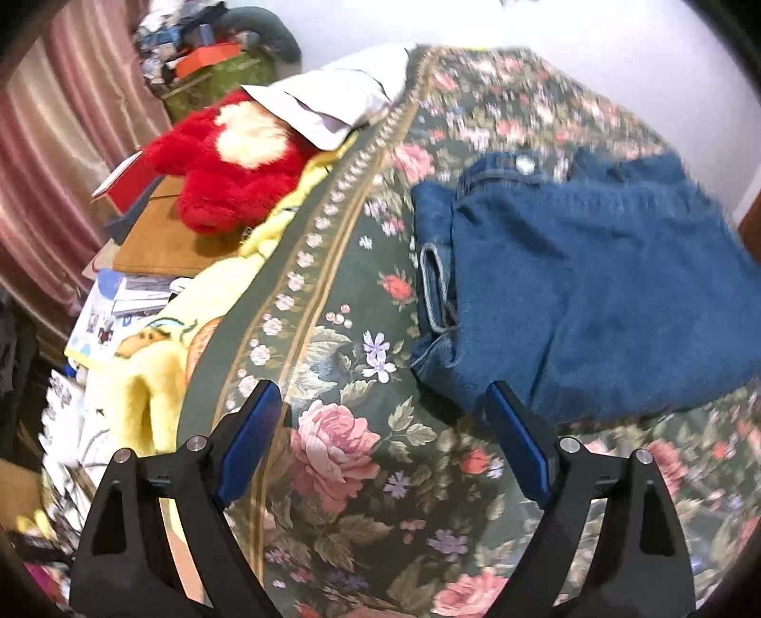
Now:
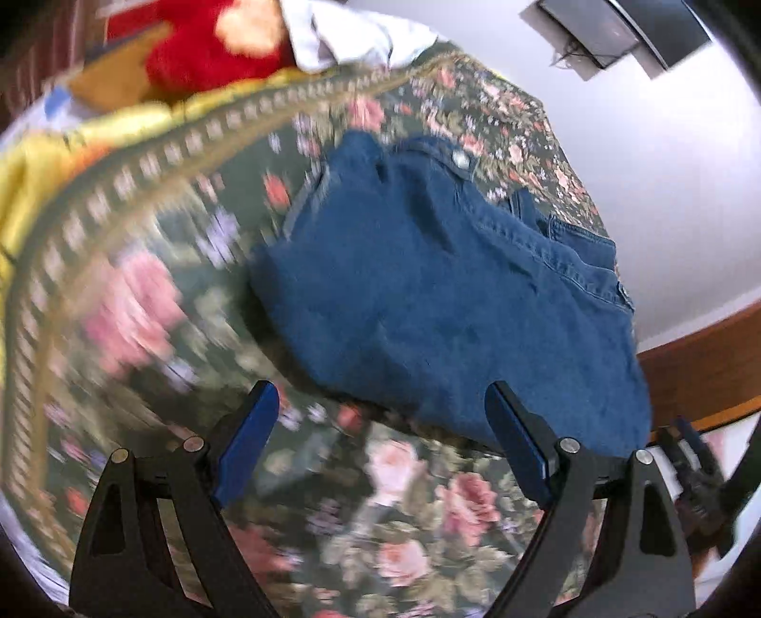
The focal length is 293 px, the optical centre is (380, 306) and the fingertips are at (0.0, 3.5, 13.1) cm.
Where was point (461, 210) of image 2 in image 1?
[550, 210]
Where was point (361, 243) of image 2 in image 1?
[502, 303]
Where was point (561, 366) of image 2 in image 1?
[694, 305]
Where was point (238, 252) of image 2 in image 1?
[398, 359]
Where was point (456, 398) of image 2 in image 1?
[626, 388]
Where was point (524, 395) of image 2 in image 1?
[679, 355]
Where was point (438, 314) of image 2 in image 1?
[583, 323]
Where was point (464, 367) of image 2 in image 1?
[622, 359]
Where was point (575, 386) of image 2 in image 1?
[711, 318]
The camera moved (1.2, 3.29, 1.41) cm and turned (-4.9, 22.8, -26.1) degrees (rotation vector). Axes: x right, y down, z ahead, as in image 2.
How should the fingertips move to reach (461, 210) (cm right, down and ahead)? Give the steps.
Same point in image 1: (550, 210)
Lens distortion: too large to triangulate
Depth ≈ 23.3 cm
Right of the camera ≈ 6.8 cm
Down from the camera ≈ -8.2 cm
Offset = (right, down, depth) - fingertips = (6.8, -8.2, 23.3) - (0.0, 3.5, 13.1) = (6.8, -11.7, 10.2) cm
Would closing now pinch that exact spot? no
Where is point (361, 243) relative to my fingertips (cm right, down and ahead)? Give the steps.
Same point in image 1: (502, 303)
Lens distortion: small
Corrected for the turn = (502, 303) rotated by (4.9, -22.8, 26.1) degrees = (378, 304)
Disparity in y = 304 - 243 = 61 px
Pixels from centre = 304 - 306 = -2 px
Depth = (focal length * move down - pixels from centre * move ahead) / disparity = (293 * 3.29 - (-2) * 1.41) / 61 = (963.97 - (-2.82)) / 61 = 966.79 / 61 = 15.8 cm
Right of the camera = (x - centre x) * depth / focal length = (361 - 380) * 15.8 / 293 = -1.0 cm
Down from the camera = (y - centre y) * depth / focal length = (243 - 306) * 15.8 / 293 = -3.4 cm
Offset = (right, down, depth) - fingertips = (-1.0, -3.4, 15.8) - (0.0, 3.5, 13.1) = (-1.0, -6.9, 2.7) cm
Would closing now pinch that exact spot? no
